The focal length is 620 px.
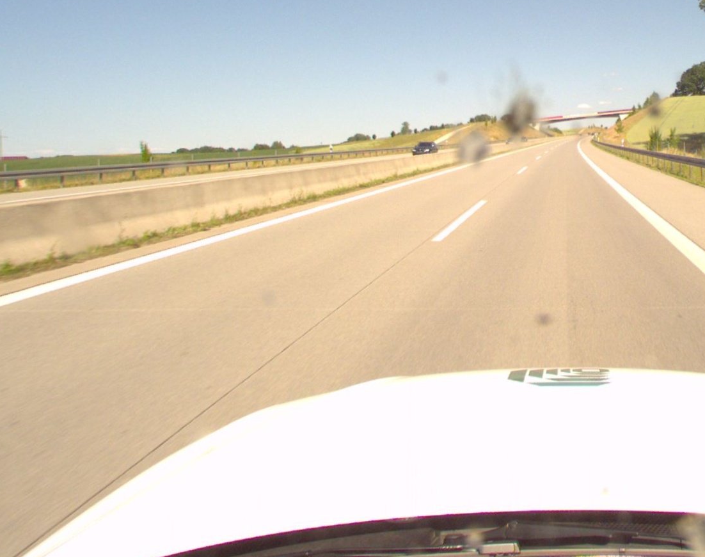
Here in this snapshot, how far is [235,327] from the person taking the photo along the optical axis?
19.1 ft

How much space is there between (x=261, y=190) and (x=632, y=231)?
342 inches

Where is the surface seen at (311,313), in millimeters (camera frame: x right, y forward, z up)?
(-293, 6067, -286)

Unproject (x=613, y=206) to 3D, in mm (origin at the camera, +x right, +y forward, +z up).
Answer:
(5551, 12705, 1352)

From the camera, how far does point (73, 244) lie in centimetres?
1004

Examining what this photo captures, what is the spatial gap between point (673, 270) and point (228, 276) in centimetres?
508

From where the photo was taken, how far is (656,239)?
8.48 meters

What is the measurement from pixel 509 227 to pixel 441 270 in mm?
3477

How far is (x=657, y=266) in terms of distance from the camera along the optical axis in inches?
266

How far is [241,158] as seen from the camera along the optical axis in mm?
40545

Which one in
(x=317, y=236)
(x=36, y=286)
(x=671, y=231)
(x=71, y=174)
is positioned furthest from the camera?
(x=71, y=174)

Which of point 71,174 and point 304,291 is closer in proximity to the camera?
point 304,291

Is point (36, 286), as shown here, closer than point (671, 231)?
Yes

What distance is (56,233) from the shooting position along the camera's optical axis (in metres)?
9.88

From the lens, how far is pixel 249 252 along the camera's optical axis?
9592 mm

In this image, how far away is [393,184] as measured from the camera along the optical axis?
22030 mm

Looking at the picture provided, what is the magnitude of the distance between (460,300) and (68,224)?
248 inches

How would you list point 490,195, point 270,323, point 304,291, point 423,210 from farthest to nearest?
point 490,195 → point 423,210 → point 304,291 → point 270,323

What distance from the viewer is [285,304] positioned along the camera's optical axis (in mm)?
6517

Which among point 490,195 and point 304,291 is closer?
point 304,291

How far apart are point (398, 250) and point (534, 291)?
10.7ft

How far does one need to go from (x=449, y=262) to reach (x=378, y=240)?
7.67ft

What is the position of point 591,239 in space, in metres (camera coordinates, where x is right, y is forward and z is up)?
(3.47, 8.81, 0.44)
